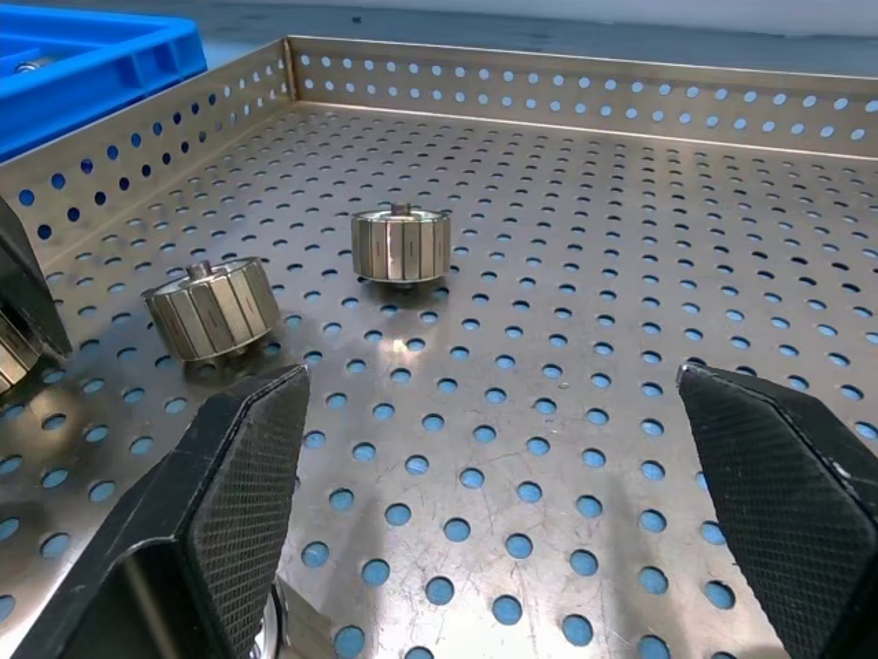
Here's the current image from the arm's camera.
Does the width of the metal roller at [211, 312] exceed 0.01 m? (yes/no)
yes

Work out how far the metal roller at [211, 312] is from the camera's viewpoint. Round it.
16 cm, roughly.

